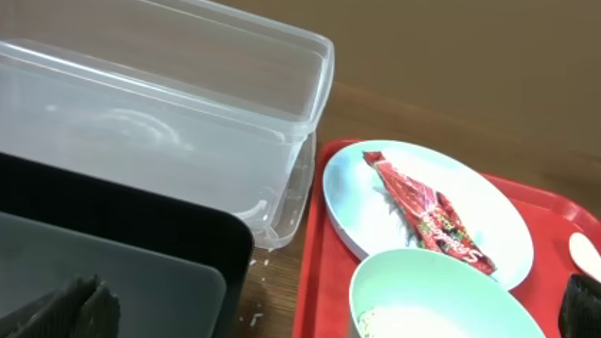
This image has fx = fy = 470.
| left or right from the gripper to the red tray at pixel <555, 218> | right |
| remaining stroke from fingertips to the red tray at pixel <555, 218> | 32.3 centimeters |
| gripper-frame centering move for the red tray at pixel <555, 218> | right by 22.5 centimeters / down by 21.7 centimeters |
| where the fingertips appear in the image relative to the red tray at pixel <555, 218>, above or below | below |
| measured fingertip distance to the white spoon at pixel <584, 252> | 40.8 centimeters |
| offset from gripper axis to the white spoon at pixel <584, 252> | right by 22.7 centimeters / down by 21.3 centimeters |
